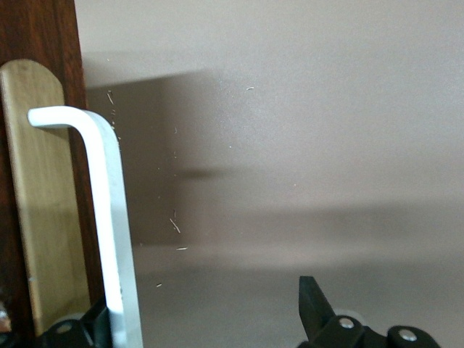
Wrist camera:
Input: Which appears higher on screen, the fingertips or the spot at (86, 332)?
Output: The fingertips are higher in the image.
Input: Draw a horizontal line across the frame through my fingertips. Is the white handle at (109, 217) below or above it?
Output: The white handle at (109, 217) appears above the fingertips in the frame.
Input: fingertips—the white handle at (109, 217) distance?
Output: 81 millimeters from the fingertips.
